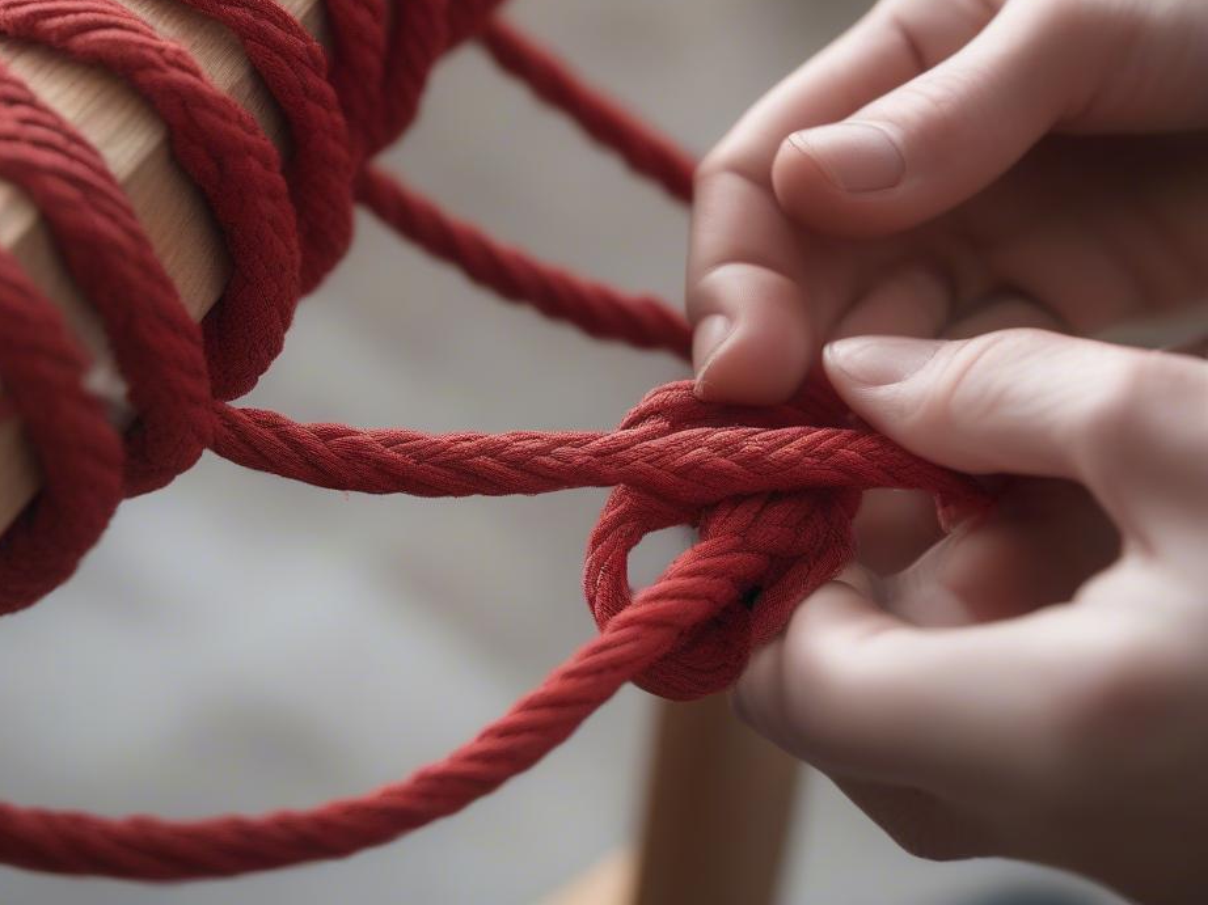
Q1. Width across the rope knot at <743, 521>, please. Use cm.
A1. 4.3

